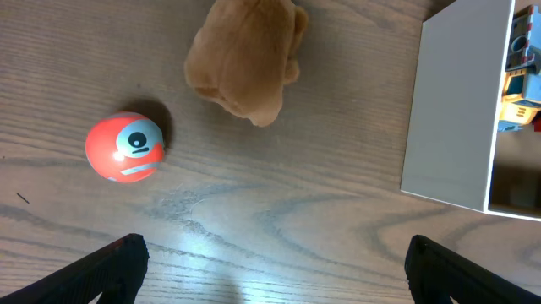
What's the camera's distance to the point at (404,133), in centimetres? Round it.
Approx. 30cm.
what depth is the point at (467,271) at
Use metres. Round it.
Approx. 0.07m.
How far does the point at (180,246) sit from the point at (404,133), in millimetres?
Approx. 262mm.
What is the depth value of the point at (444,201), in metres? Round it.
Approx. 0.23m.
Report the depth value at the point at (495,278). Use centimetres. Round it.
Approx. 6cm.
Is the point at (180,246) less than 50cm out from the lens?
Yes.
